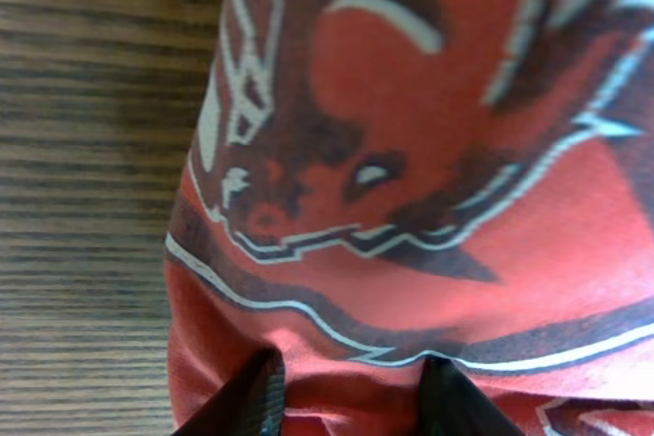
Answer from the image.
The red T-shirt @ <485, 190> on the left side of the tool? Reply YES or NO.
NO

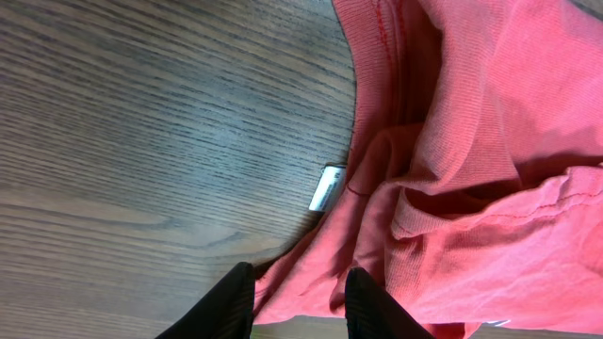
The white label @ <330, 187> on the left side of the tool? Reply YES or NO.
NO

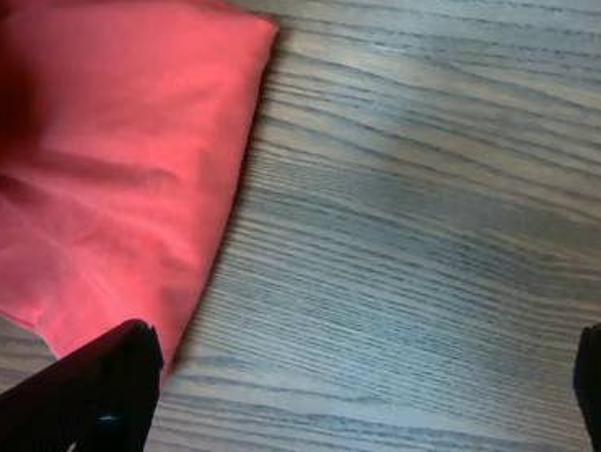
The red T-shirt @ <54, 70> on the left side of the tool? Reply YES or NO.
YES

